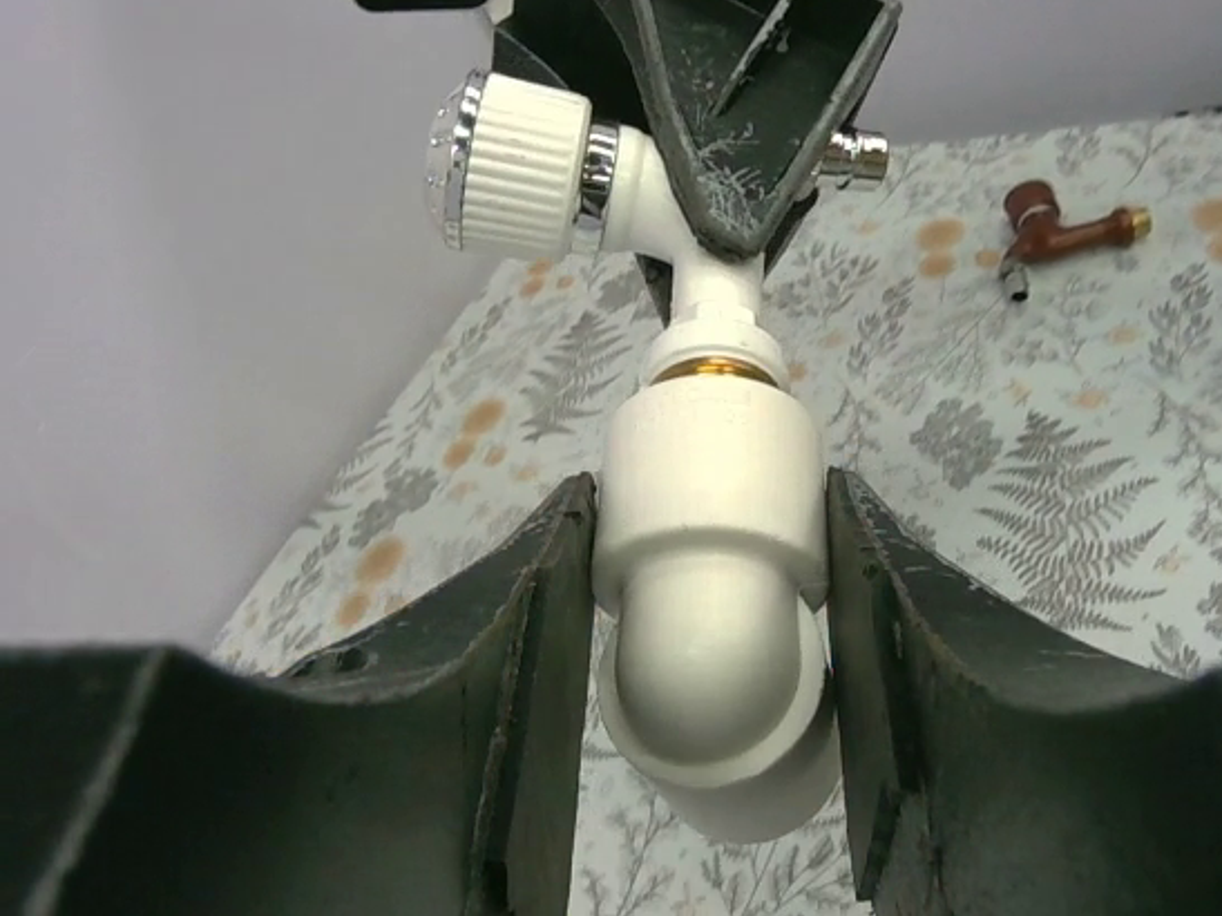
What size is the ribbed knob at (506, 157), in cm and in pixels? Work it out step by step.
Actual span ~ 3.4 cm
Edges: (492, 251), (518, 81)
Span in the image = sqrt((518 - 492)**2 + (251 - 81)**2) = 172 px
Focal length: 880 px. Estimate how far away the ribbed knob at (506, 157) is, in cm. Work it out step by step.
Depth = focal length * actual span / span in the image = 880 * 3.4 / 172 = 17.4 cm
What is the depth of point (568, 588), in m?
0.115
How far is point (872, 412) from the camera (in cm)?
59.9
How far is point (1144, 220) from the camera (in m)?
0.612
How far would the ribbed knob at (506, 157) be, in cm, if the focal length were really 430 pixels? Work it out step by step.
Depth = focal length * actual span / span in the image = 430 * 3.4 / 172 = 8.5 cm
